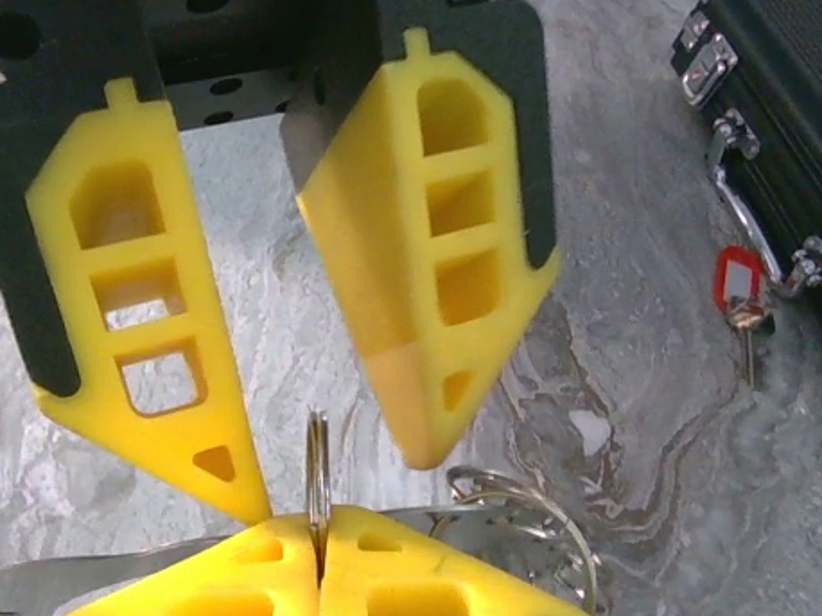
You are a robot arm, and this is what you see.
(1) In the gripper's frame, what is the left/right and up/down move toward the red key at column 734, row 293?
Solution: 22.5 cm to the right / 9.1 cm down.
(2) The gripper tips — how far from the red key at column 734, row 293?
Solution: Approximately 35.6 cm.
